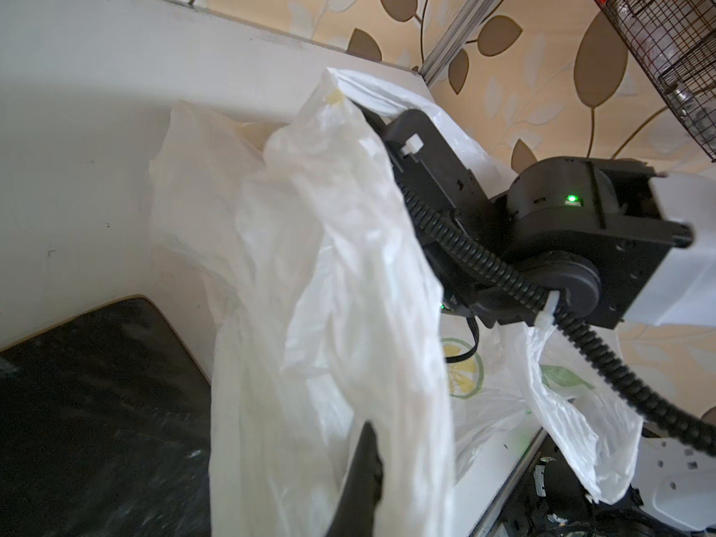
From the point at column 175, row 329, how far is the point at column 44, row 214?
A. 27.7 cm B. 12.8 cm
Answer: B
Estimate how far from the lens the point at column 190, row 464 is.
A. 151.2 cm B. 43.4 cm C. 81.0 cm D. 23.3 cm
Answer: D
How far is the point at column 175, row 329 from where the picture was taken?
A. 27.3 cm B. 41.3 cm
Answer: A
